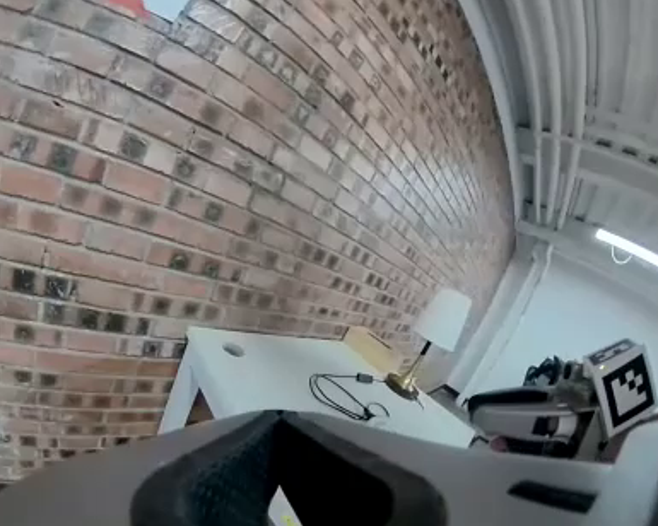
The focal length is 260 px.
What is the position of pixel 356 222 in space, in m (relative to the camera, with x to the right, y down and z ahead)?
(0.091, -0.132, 0.862)

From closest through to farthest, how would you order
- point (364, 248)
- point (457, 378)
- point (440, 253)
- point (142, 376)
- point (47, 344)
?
point (47, 344)
point (142, 376)
point (364, 248)
point (440, 253)
point (457, 378)

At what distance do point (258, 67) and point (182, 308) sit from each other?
0.573 m

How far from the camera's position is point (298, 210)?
681 millimetres

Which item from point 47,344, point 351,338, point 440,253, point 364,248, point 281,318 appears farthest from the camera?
point 440,253

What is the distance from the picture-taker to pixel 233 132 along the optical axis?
48.9 cm

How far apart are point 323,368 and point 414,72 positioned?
1039mm

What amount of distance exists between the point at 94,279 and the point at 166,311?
179mm

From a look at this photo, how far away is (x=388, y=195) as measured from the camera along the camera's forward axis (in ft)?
3.081

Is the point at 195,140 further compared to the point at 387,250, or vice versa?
the point at 387,250

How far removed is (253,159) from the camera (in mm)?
544

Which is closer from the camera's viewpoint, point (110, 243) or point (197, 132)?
point (110, 243)

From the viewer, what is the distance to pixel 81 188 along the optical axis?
31.8cm

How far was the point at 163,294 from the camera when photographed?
491 millimetres

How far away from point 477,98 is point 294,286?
1401mm

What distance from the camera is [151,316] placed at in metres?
0.483

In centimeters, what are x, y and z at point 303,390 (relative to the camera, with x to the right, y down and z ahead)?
(-5.2, 29.8, 55.8)

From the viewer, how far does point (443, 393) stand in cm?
344.8

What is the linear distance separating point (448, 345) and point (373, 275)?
0.395 m

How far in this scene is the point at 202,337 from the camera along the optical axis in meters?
0.548

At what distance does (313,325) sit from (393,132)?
72.0 centimetres

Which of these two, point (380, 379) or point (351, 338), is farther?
point (351, 338)

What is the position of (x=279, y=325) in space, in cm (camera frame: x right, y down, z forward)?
(-15.3, 19.7, 78.4)
